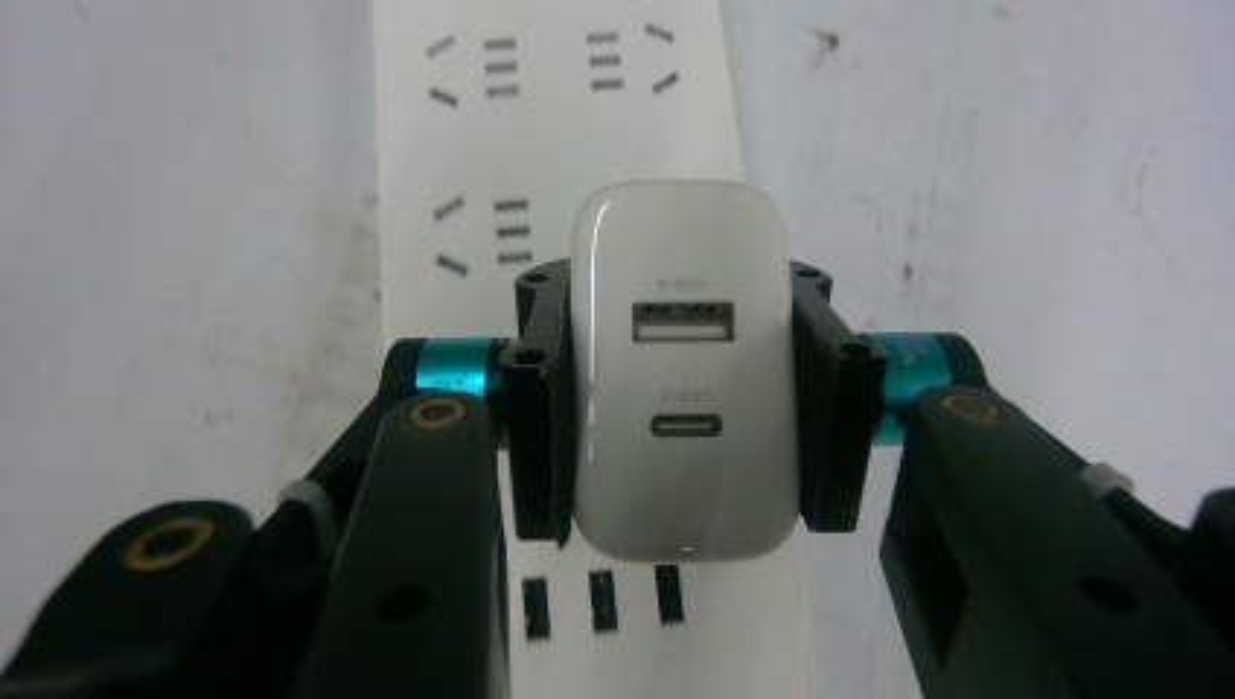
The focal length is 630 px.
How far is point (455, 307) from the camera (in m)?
0.142
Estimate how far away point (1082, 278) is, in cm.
18.2
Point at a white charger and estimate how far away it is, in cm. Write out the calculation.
Position in the image: (685, 374)
Edge pixels: (683, 181), (688, 560)
Span in the image = √((688 − 683)² + (560 − 181)²) = 379 px
Physical span ≈ 5.9 cm
Distance from the camera = focal length × physical span / span in the image = 630 × 5.9 / 379 = 9.8 cm
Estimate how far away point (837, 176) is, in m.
0.185
